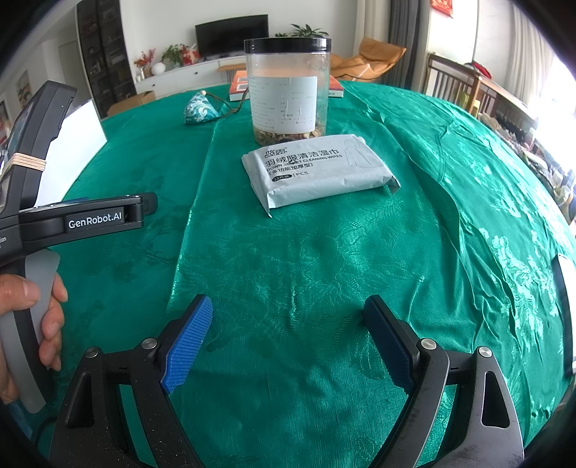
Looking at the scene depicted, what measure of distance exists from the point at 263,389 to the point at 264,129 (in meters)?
0.209

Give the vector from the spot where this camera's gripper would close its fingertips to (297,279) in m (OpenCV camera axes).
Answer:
(0.006, -0.013, -0.001)

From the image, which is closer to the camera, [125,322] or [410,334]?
[410,334]

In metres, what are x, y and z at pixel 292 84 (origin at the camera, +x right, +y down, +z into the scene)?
(0.007, -0.132, 0.157)

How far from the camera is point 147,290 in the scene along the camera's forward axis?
12.3cm

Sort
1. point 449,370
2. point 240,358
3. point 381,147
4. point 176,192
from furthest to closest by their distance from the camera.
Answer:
1. point 381,147
2. point 176,192
3. point 240,358
4. point 449,370

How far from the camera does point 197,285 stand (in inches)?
4.97

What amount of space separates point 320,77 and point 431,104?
0.436 metres

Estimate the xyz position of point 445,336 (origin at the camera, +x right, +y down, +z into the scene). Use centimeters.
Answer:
(9.5, 5.8, 9.7)

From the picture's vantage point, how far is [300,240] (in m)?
0.145

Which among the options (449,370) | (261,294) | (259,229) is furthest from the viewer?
(259,229)

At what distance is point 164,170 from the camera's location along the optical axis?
0.677 feet

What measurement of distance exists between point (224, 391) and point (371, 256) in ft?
0.385

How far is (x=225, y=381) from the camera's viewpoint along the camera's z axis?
0.092 m

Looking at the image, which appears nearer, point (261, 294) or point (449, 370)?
point (449, 370)

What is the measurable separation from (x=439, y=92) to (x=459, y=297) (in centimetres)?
245.1

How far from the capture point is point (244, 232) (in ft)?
0.495

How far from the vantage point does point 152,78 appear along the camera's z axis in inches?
73.94

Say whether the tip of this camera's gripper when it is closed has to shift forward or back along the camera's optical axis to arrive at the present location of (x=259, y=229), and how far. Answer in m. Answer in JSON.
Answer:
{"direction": "forward", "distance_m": 0.022}

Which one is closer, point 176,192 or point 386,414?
point 386,414

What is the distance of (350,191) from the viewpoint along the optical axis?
0.542 feet

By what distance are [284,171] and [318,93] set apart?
0.090 metres

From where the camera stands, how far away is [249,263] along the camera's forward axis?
0.135 meters

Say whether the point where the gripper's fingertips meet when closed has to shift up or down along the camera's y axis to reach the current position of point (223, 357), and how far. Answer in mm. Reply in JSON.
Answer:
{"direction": "down", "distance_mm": 25}

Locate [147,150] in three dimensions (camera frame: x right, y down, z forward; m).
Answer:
(-0.185, -0.119, 0.242)

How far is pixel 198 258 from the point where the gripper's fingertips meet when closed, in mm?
63

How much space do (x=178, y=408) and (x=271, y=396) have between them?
0.167 ft
